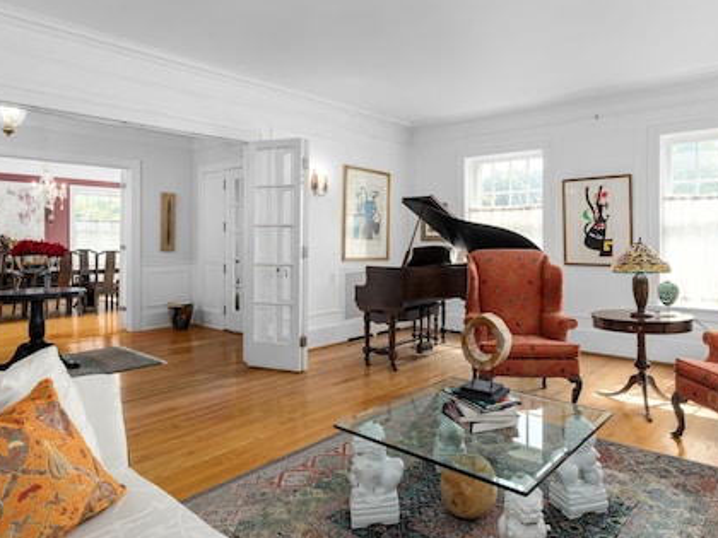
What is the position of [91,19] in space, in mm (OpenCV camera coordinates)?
(-1828, -1733, 3703)

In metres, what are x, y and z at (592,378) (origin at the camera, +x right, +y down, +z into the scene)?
(2.05, 0.95, 4.34)

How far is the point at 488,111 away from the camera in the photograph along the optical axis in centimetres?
584

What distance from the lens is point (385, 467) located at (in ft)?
7.41

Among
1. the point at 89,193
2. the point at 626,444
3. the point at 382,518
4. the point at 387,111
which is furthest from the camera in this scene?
the point at 89,193

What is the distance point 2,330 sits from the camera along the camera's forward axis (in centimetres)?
743

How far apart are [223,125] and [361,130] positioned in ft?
6.24

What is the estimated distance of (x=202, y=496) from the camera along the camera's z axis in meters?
2.56

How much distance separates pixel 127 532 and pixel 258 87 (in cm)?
441

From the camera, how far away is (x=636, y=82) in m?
4.56

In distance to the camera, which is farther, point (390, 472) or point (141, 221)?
point (141, 221)

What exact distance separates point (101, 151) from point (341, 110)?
10.6 ft

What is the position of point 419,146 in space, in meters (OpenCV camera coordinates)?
(0.83, -1.66, 6.77)

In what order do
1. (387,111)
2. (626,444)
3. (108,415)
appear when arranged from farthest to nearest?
(387,111) > (626,444) > (108,415)

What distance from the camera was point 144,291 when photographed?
7.19 meters

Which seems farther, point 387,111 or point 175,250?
point 175,250

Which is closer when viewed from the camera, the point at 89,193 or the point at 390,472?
the point at 390,472

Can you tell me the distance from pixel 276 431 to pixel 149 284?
4564mm

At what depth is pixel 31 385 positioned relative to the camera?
162 centimetres

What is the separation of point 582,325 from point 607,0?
3283 millimetres

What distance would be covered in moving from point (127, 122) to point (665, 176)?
487cm

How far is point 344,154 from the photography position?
20.0ft

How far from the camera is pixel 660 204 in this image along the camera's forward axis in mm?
4694
